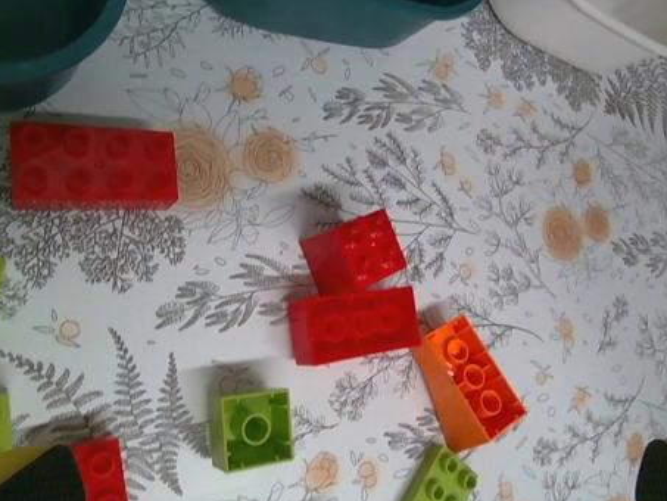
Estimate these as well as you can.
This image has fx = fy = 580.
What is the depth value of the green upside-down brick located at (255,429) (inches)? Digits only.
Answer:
9.9
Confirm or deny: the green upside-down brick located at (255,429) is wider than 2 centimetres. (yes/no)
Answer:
Yes
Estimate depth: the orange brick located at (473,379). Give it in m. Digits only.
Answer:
0.308
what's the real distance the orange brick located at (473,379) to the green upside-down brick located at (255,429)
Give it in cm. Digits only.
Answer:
12.2
